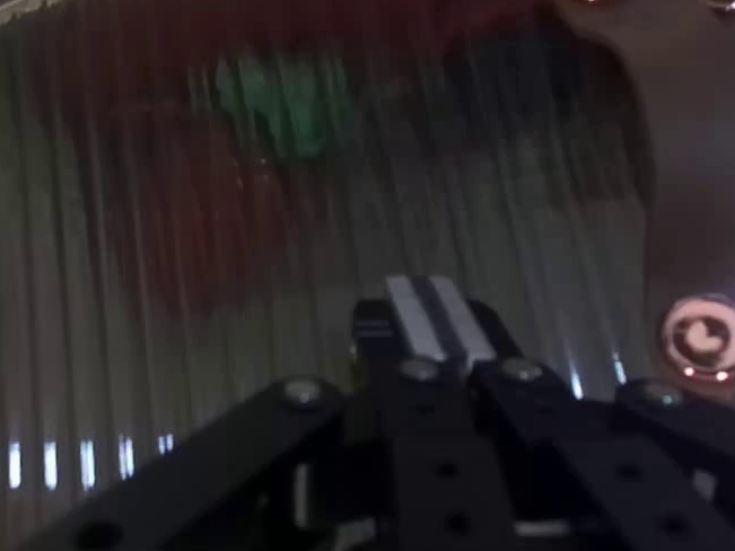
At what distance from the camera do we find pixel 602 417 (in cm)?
12.8

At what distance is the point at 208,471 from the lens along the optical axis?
0.101m

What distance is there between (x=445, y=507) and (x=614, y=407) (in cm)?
4.7

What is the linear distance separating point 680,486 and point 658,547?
0.012 metres

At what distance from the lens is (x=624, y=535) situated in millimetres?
94

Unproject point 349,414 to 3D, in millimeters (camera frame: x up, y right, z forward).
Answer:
(-21, -3, 125)

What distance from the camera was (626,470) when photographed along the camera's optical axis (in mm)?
105

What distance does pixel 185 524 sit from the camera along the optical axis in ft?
0.301

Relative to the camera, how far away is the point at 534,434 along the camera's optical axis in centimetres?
11.8

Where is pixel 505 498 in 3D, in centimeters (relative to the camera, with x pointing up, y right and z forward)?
(-2.5, 1.5, 9.7)

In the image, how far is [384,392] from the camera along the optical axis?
12.7cm

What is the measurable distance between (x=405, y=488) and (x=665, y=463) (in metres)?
0.033

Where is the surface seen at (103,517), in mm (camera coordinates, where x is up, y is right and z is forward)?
(-27, -30, 92)

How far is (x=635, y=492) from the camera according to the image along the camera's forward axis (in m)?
0.101

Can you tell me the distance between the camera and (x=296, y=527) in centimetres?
12.4
